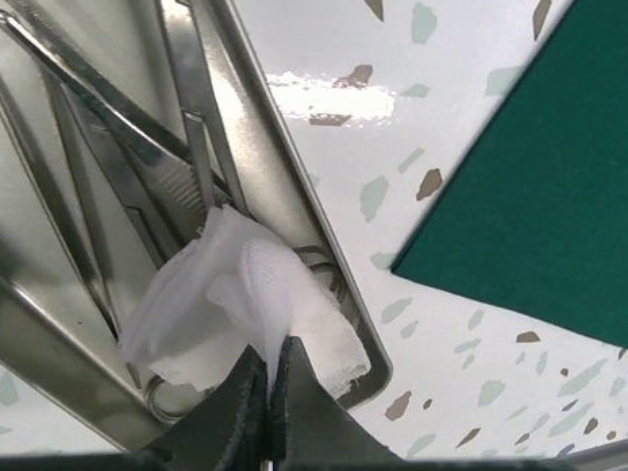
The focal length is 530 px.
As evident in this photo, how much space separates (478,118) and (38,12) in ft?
0.425

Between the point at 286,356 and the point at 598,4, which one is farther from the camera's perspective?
the point at 598,4

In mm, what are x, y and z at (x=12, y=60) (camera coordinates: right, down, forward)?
(-67, -39, 117)

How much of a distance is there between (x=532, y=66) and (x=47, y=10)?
0.458ft

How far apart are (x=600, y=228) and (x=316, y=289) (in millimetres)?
147

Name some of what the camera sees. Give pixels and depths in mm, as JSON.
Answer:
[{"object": "tray", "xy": [284, 162], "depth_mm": 157}]

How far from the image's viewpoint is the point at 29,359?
0.138m

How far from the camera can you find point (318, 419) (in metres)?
0.086

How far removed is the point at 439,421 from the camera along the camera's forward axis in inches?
10.85

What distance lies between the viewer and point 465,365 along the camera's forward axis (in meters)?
0.254

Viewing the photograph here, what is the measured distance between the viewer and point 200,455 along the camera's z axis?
6.9 cm

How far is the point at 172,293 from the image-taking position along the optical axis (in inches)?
5.59

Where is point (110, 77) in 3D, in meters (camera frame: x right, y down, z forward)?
(-0.049, -0.038, 0.127)

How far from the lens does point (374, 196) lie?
0.177m

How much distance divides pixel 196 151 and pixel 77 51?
35mm

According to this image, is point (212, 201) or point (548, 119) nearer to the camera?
point (212, 201)

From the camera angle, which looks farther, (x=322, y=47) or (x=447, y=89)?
(x=447, y=89)

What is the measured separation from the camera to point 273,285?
137mm
